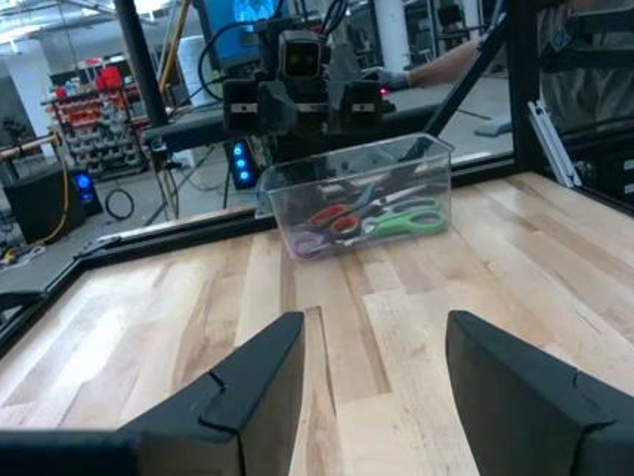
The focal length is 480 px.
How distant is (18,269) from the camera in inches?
152.88

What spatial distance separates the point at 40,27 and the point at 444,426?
570.2 centimetres

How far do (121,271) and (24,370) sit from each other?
0.786 ft

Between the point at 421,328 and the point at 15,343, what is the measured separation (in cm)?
47.3

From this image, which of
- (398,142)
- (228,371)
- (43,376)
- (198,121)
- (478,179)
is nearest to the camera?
(228,371)

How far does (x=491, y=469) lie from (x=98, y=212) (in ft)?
17.193

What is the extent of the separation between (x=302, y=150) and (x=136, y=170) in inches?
198.37

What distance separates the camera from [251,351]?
0.083 meters

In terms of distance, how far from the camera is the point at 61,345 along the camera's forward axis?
53.7 centimetres

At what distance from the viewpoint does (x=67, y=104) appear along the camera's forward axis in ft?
16.102

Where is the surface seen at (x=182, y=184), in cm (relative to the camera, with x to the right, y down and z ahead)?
(-37.4, -15.0, 135.2)

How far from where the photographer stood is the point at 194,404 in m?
0.064

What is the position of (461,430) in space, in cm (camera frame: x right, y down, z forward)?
(9.3, 12.3, 30.0)

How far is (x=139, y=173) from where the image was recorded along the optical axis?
5362 millimetres

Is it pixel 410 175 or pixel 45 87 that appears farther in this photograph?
pixel 45 87

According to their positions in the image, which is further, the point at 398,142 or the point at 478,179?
the point at 478,179

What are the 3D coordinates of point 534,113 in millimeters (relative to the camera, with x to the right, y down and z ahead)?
(329, -189, 712)

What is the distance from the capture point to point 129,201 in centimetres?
499.1

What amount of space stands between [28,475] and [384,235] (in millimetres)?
574

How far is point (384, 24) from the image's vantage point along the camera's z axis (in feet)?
14.340

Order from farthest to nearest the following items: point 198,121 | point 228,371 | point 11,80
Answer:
1. point 11,80
2. point 198,121
3. point 228,371

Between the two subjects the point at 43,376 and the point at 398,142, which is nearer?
the point at 43,376

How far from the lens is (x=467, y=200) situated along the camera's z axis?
0.692m
